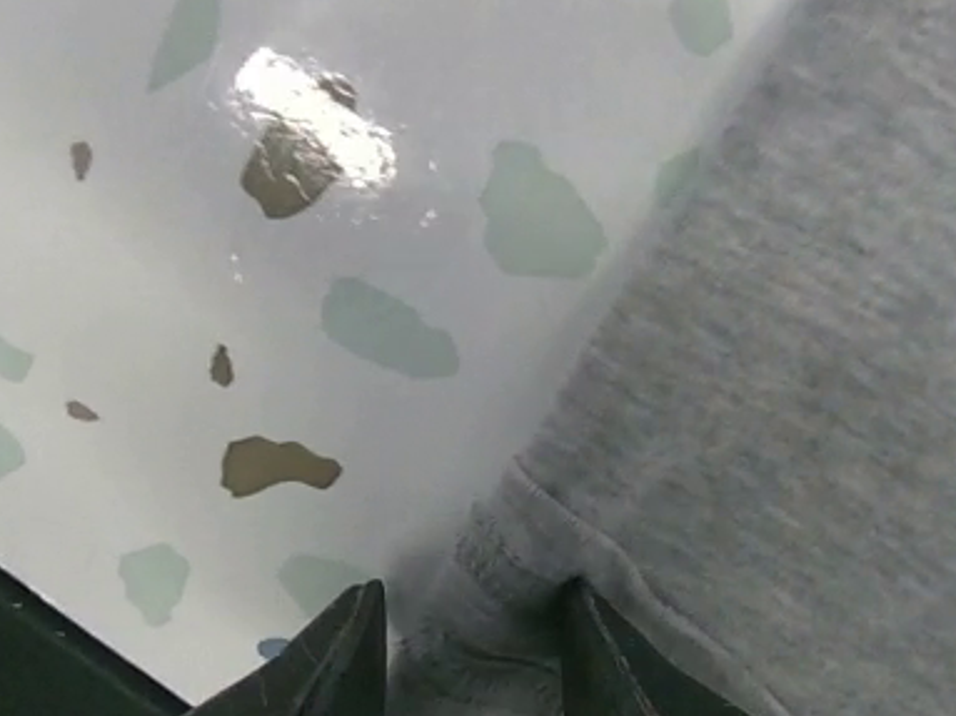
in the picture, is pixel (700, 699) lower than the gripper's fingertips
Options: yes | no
yes
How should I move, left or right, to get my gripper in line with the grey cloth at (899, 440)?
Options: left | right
right
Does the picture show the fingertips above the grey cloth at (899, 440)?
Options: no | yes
no
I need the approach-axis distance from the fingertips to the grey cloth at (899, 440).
0.3 in
